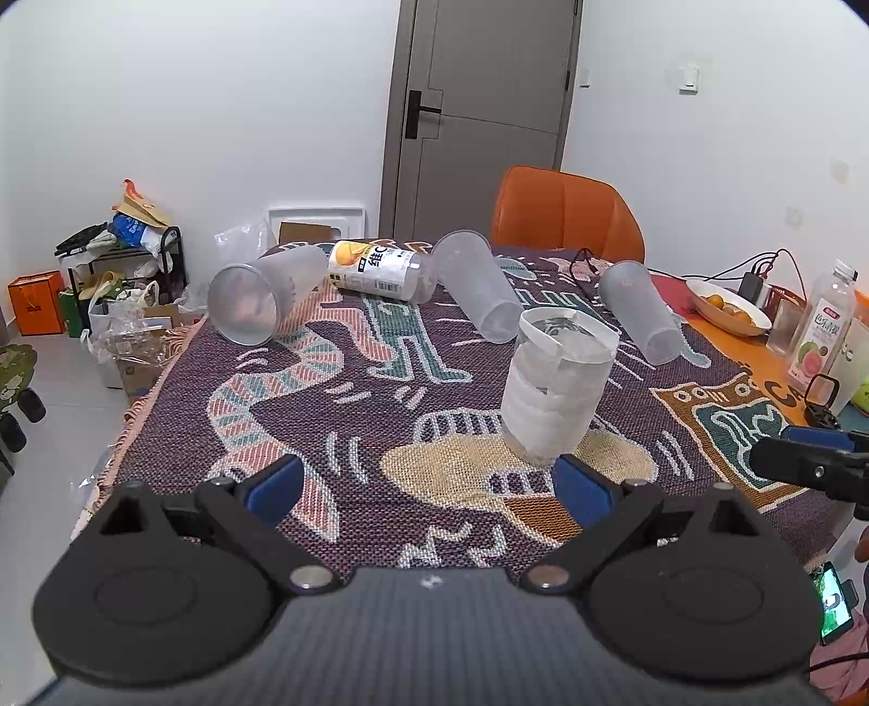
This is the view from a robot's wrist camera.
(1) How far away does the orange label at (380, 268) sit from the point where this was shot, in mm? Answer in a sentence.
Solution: The z-distance from the camera to the orange label at (380, 268) is 463 mm.
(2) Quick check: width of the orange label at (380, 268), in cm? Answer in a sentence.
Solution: The orange label at (380, 268) measures 5.9 cm across.
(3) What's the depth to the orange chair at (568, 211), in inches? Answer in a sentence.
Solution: Relative to the camera, the orange chair at (568, 211) sits at a depth of 40.0 in.
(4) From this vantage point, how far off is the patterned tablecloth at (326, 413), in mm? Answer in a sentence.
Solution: From the lens, the patterned tablecloth at (326, 413) is about 312 mm away.
